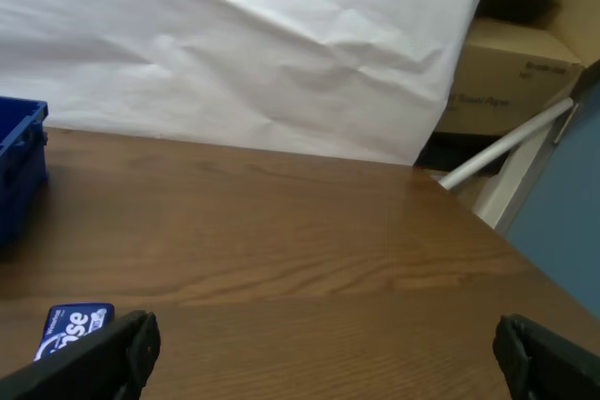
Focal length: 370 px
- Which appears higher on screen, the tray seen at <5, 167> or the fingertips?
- In the picture, the tray seen at <5, 167> appears higher than the fingertips.
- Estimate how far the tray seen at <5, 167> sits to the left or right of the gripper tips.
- My estimate is 267 millimeters left.
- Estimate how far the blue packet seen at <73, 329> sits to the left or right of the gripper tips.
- My estimate is 173 millimeters left.
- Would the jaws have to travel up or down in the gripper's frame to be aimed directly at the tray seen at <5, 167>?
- Go down.
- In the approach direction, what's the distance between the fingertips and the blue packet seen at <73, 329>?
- 96 millimeters.
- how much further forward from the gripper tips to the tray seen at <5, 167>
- Something like 193 millimeters.
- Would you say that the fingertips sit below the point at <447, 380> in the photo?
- No.
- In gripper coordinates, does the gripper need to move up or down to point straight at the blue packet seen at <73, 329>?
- It's down in the gripper's frame.
